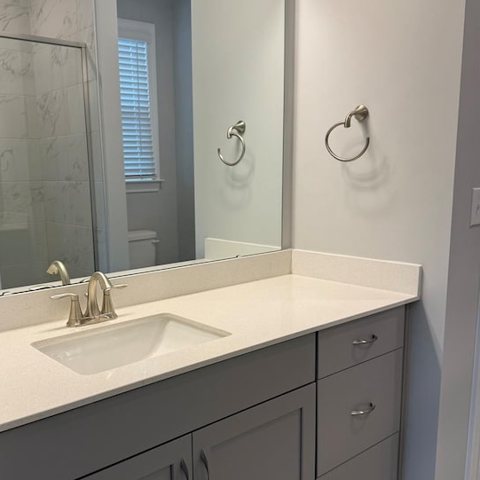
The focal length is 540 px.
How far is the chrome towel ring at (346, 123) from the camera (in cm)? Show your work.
Opposite edges: (355, 107), (355, 161)
Real size ≈ 18.7 cm
Size in pixels = 161 - 107 = 54 px
Depth = focal length × real size / size in pixels = 540 × 18.7 / 54 = 187.0 cm
